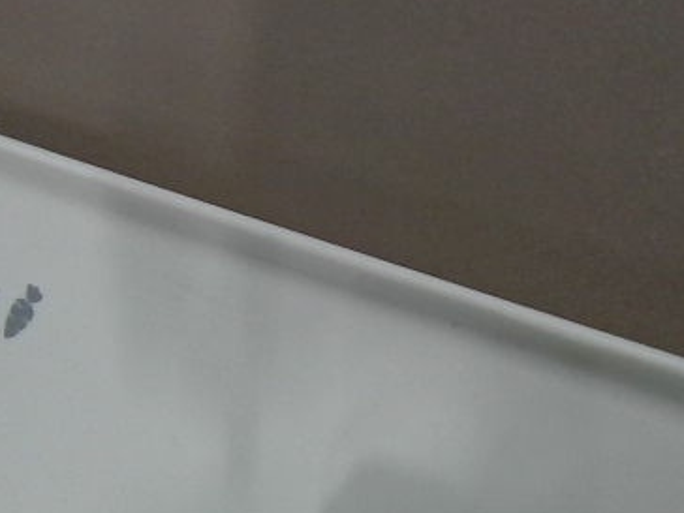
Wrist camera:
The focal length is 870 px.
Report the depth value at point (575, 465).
19.3 cm

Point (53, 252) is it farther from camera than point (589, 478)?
yes

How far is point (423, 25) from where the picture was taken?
19.9 cm

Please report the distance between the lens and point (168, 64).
21.9 cm

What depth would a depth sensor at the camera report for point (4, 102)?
23.4 cm

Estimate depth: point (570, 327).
18.9 cm

